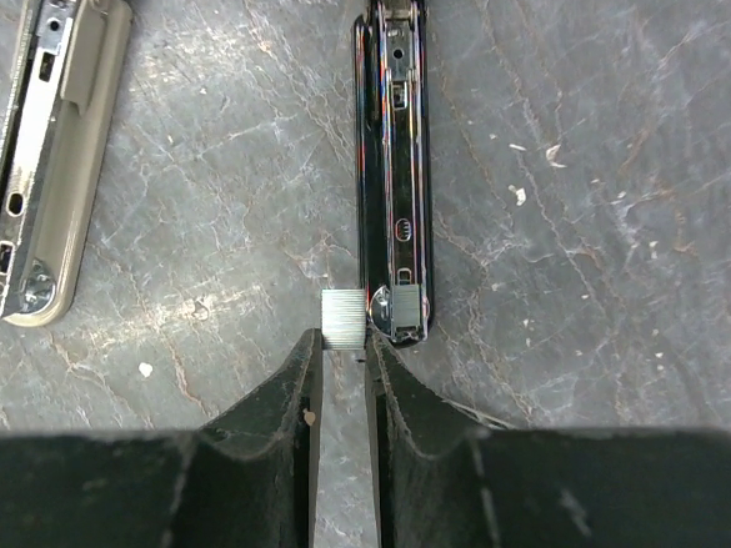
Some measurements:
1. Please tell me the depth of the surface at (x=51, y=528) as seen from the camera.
Close to 0.030 meters.
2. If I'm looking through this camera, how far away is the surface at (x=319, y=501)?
Maybe 0.261 meters.
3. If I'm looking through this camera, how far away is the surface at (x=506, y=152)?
That's 0.235 meters.
